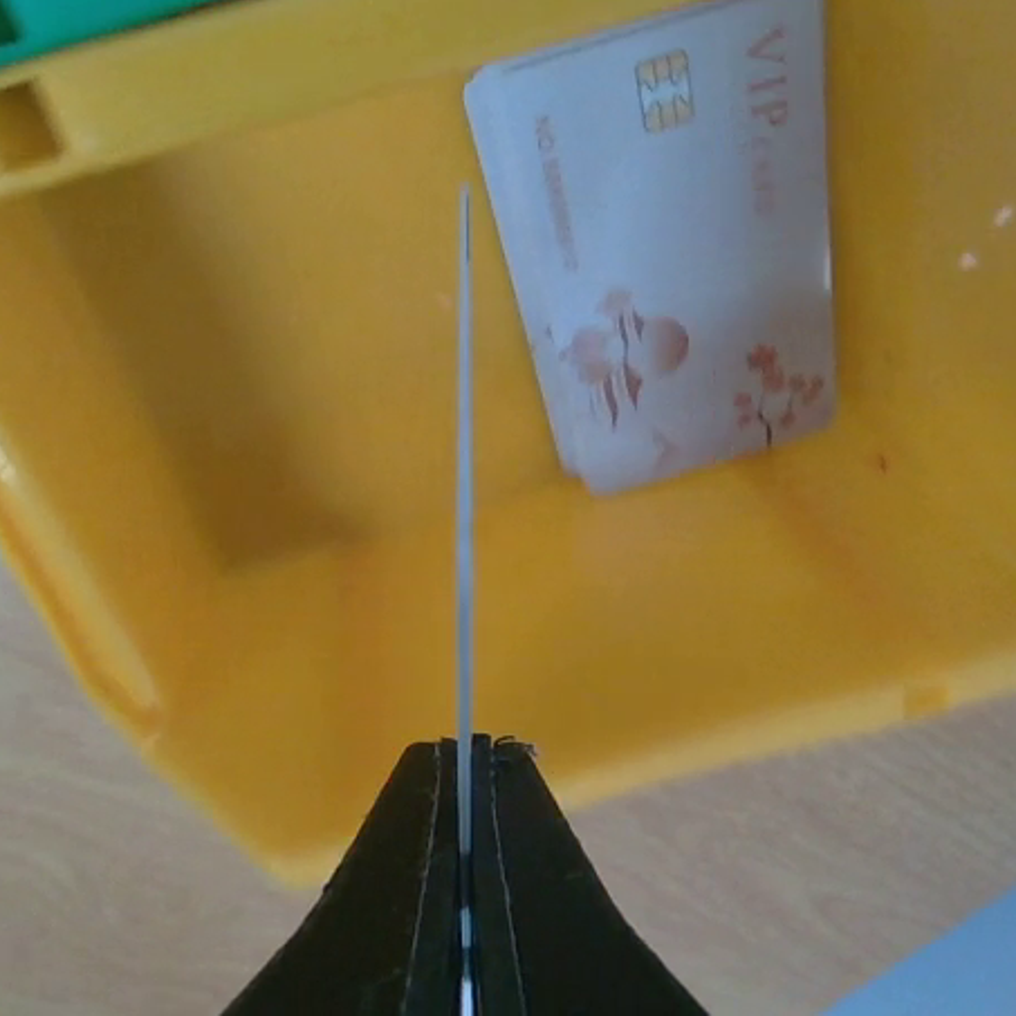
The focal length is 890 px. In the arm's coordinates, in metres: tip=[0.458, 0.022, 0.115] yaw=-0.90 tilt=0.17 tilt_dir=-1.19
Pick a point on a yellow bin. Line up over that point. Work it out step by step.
Yellow bin: at (142, 265)
Where the gripper would land: (386, 406)
Gap right in the picture ~ -0.044 m
Gap up in the picture ~ 0.031 m
Picture right, in the arm's axes = (cos(yaw), sin(yaw)) = (cos(-0.90), sin(-0.90)) = (0.622, -0.783)
Picture up, in the arm's axes = (-sin(yaw), cos(yaw)) = (0.783, 0.622)
Move = gap right * picture right + gap up * picture up = -0.044 * (0.622, -0.783) + 0.031 * (0.783, 0.622) = (-0.003, 0.054) m
Goal = tip + move = (0.458, 0.022) + (-0.003, 0.054) = (0.455, 0.076) m
Length of the move = sqrt((-0.003)**2 + 0.054**2) = 0.054 m
Already lined up (within 0.02 m)? 0.054 >= 0.02, so no
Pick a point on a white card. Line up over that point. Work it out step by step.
White card: at (656, 151)
Where the gripper would land: (386, 406)
Gap right in the picture ~ 0.046 m
Gap up in the picture ~ 0.052 m
Picture right, in the arm's axes = (cos(yaw), sin(yaw)) = (cos(-0.90), sin(-0.90)) = (0.622, -0.783)
Picture up, in the arm's axes = (-sin(yaw), cos(yaw)) = (0.783, 0.622)
Move = gap right * picture right + gap up * picture up = 0.046 * (0.622, -0.783) + 0.052 * (0.783, 0.622) = (0.069, -0.004) m
Goal = tip + move = (0.458, 0.022) + (0.069, -0.004) = (0.527, 0.018) m
Length of the move = sqrt(0.069**2 + (-0.004)**2) = 0.069 m
Already lined up (within 0.02 m)? 0.069 >= 0.02, so no
